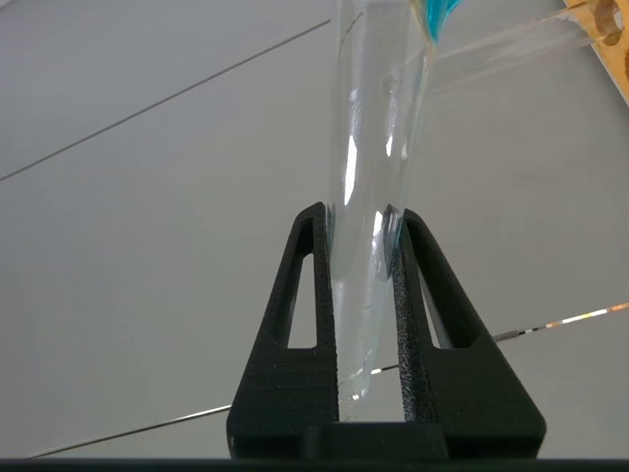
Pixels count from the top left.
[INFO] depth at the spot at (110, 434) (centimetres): 47.7
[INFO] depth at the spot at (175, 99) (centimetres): 56.7
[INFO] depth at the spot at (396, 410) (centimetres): 37.1
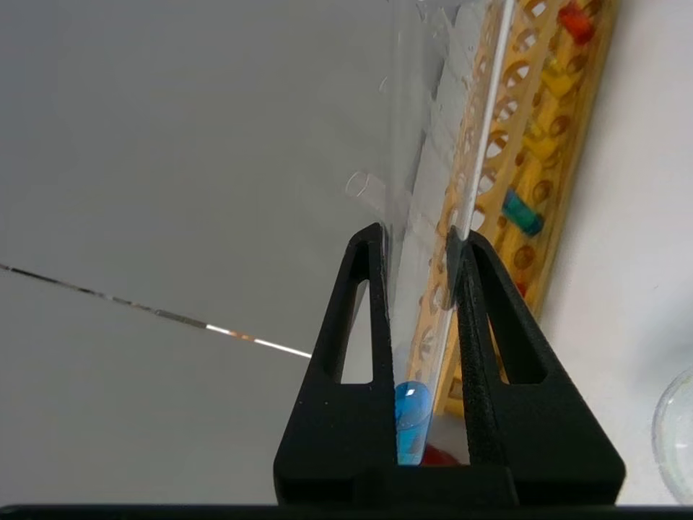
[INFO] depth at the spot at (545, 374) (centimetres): 8.1
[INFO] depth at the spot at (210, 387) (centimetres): 44.3
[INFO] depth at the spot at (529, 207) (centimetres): 37.1
